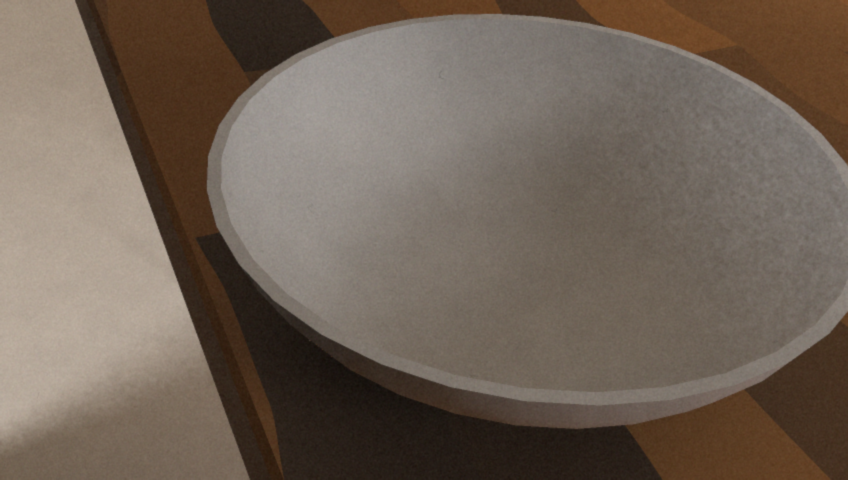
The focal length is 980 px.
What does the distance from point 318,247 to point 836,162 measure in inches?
4.93

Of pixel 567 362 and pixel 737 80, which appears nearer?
pixel 567 362

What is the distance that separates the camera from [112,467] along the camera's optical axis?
1209mm

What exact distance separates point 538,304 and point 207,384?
114.4 centimetres

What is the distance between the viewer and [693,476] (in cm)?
20.6

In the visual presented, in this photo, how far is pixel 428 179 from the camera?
274mm

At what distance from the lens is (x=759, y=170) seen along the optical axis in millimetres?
251

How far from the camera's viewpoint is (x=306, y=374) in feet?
0.731

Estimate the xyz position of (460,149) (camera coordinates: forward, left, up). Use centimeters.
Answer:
(28.0, -1.0, 2.6)

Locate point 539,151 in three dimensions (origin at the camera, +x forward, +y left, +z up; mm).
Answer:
(281, -33, 25)

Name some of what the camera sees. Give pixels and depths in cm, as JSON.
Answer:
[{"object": "bowl", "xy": [534, 217], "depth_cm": 26.7}]

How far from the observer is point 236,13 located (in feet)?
1.180

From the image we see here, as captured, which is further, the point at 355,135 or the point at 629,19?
the point at 629,19

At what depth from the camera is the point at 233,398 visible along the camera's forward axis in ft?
0.751

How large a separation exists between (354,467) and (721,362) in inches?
3.20

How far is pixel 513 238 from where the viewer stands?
25.9cm

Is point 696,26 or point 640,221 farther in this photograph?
point 696,26

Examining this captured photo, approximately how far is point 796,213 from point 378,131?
0.363 feet
